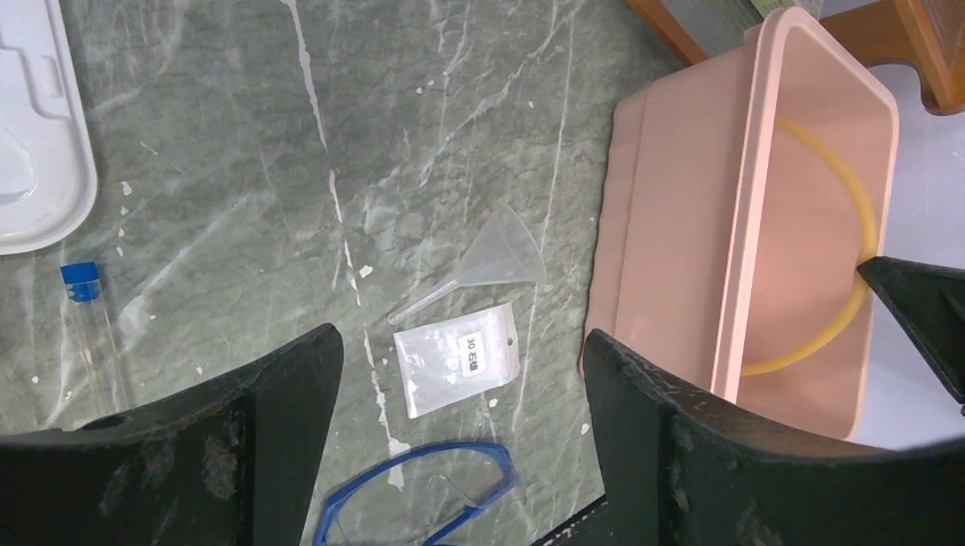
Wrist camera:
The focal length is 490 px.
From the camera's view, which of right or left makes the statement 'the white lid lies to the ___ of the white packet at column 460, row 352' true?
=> left
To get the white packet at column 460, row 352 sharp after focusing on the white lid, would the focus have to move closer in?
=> no
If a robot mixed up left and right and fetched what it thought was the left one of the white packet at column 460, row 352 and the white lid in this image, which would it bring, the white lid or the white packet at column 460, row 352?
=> the white packet
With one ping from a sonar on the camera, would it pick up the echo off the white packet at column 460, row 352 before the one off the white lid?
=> no
